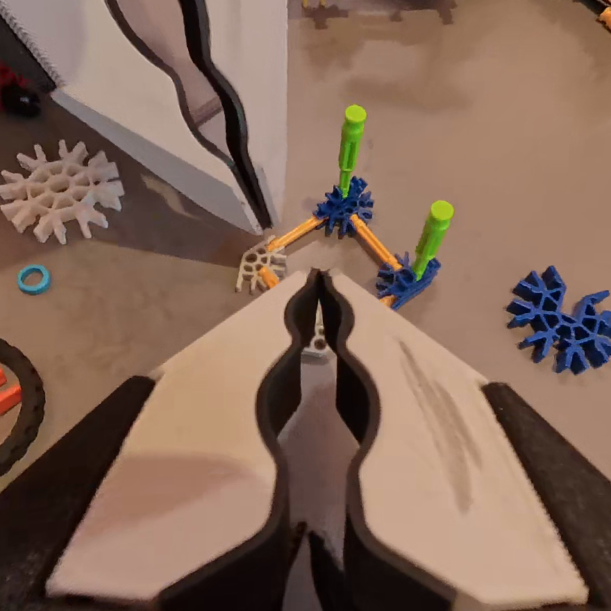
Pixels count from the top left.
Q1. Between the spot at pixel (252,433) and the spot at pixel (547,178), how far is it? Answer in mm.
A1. Close to 181 mm.

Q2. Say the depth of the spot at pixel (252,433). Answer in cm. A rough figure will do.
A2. The depth is 8 cm.

